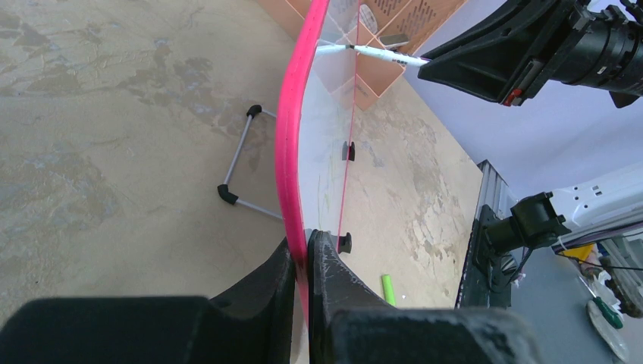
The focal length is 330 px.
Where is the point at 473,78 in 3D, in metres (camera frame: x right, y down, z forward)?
(0.142, -0.103, 0.312)

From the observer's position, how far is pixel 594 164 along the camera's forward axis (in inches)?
30.99

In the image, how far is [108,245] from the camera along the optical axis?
0.875 feet

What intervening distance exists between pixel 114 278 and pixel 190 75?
25.4 cm

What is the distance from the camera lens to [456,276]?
561 millimetres

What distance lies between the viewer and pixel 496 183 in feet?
2.829

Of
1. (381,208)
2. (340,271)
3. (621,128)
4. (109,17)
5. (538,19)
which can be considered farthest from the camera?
(621,128)

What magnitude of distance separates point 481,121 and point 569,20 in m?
0.637

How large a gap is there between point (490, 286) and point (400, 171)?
0.879 feet

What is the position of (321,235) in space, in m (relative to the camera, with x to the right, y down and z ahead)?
(-0.002, 0.022, 0.141)

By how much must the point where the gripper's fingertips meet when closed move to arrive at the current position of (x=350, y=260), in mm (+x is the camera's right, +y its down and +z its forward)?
(39, 72, 271)

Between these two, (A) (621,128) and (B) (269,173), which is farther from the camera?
(A) (621,128)

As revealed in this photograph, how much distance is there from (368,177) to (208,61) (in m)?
0.292

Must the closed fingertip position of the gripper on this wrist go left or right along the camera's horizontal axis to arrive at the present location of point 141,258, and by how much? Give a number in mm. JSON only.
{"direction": "left", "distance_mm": 151}

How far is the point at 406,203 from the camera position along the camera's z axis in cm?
57.1

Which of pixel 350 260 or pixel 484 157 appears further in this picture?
pixel 484 157

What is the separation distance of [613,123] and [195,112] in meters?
0.875

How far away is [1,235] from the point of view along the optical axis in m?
0.230

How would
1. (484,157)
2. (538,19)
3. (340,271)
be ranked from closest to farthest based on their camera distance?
(340,271) → (538,19) → (484,157)

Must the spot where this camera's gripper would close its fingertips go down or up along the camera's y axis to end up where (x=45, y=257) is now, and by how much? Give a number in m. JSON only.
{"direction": "down", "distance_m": 0.028}

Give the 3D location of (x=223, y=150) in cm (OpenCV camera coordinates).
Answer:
(-12.1, -4.1, 38.1)

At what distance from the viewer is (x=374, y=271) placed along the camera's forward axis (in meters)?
0.445

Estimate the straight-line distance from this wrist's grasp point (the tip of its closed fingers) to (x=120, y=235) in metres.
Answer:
0.211

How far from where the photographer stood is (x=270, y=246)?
35.2 cm

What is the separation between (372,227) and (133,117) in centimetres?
33.5

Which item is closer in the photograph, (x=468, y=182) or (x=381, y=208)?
(x=381, y=208)

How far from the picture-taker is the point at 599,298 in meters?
0.839
